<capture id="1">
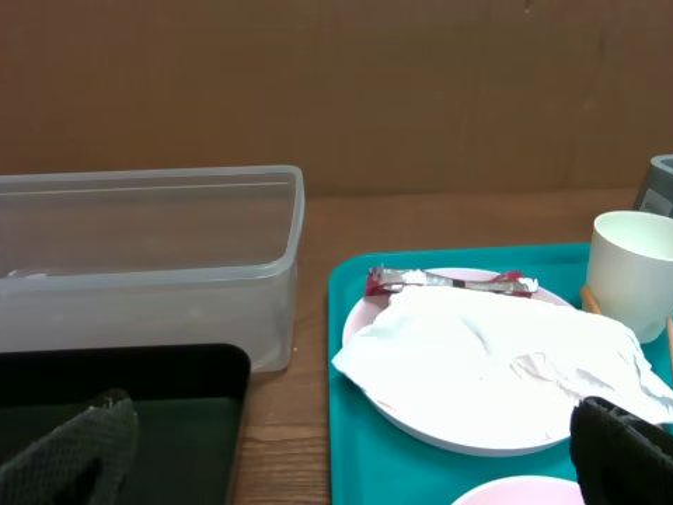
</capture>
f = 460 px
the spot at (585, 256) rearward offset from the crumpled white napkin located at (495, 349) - 152 millimetres
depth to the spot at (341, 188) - 619 millimetres
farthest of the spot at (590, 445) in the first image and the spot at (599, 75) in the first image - The spot at (599, 75) in the first image
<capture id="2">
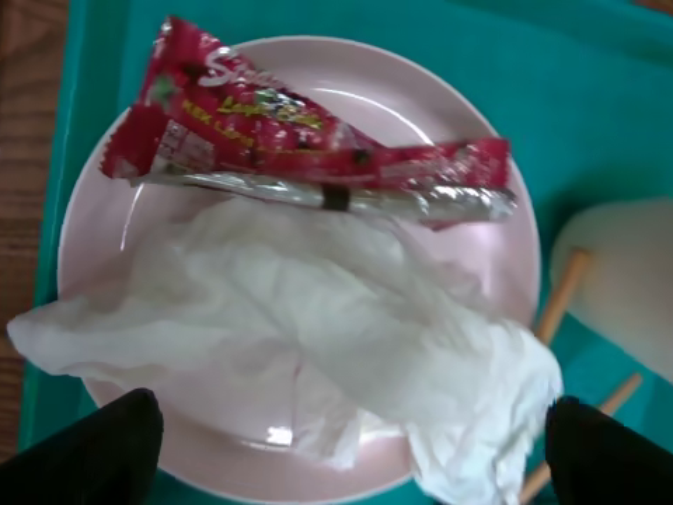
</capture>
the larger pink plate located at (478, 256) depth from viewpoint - 204 millimetres
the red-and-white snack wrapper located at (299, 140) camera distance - 156 millimetres
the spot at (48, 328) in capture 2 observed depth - 144 millimetres
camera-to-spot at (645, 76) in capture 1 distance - 537 millimetres
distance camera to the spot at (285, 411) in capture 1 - 305 millimetres
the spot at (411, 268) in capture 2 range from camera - 158 millimetres
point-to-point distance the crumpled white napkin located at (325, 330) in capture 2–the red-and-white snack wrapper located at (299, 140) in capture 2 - 64 millimetres
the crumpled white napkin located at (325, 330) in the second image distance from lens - 148 millimetres
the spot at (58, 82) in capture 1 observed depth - 555 millimetres
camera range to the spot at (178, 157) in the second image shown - 149 millimetres
